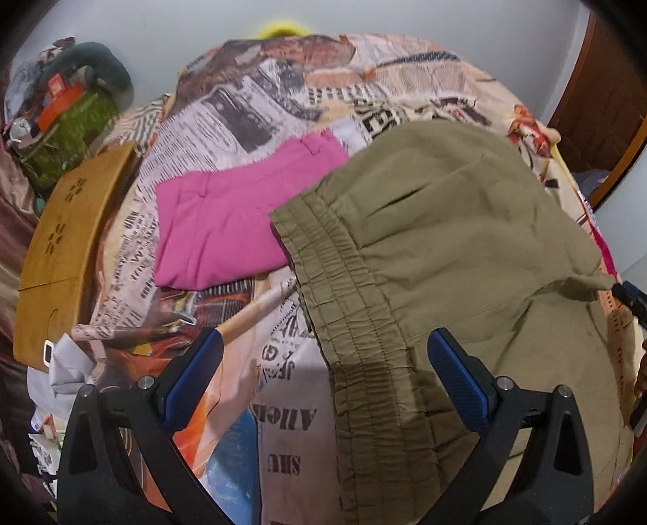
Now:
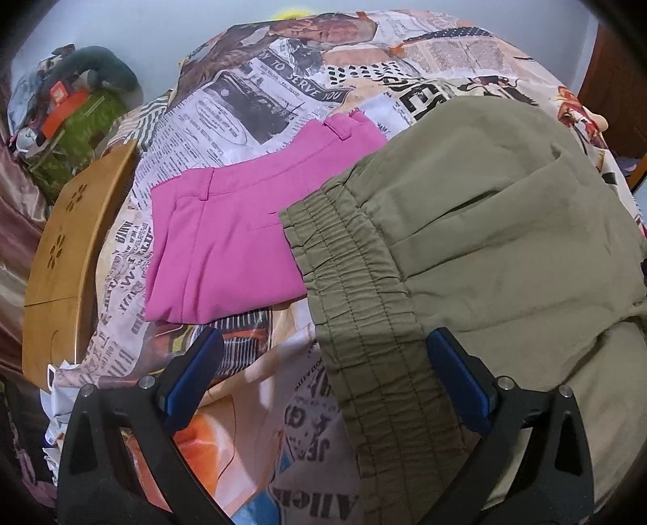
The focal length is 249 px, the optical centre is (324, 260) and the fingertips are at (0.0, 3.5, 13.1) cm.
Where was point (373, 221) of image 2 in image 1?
[337, 215]
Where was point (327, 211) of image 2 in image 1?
[305, 211]
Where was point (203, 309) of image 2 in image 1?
[202, 278]
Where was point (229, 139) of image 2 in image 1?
[222, 148]
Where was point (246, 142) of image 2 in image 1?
[236, 151]
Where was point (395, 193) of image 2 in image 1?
[352, 195]
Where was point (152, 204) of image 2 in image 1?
[156, 198]
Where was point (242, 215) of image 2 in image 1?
[234, 209]
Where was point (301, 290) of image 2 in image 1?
[282, 261]
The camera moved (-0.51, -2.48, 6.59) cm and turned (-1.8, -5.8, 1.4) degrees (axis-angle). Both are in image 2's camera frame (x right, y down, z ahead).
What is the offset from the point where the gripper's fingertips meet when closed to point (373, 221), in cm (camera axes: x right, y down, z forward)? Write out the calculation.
Same point in image 1: (337, 215)
Lens distortion: too large to triangulate
Depth: about 13.6 cm
Right of the camera = (x - centre x) * depth / focal length = (373 - 324) * 13.6 / 249 = 2.7 cm
Down from the camera = (y - centre y) * depth / focal length = (221 - 260) * 13.6 / 249 = -2.1 cm
Offset = (right, down, depth) - fingertips = (2.7, -2.1, 13.6) - (0.0, 3.5, 13.1) = (2.7, -5.6, 0.5) cm
Would the fingertips close on that exact spot? no
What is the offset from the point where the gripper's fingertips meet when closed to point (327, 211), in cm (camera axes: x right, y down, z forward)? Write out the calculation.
Same point in image 1: (305, 211)
Lens distortion: small
With the camera's turn undone = (305, 211) rotated by (1.8, 5.8, -1.4) degrees = (329, 203)
Shift in y = 203 - 211 = -8 px, too small to triangulate
Depth: about 15.3 cm
Right of the camera = (x - centre x) * depth / focal length = (327 - 324) * 15.3 / 249 = 0.2 cm
Down from the camera = (y - centre y) * depth / focal length = (211 - 260) * 15.3 / 249 = -3.0 cm
Offset = (right, down, depth) - fingertips = (0.2, -3.0, 15.3) - (0.0, 3.5, 13.1) = (0.2, -6.5, 2.2) cm
Would the fingertips close on that exact spot? no
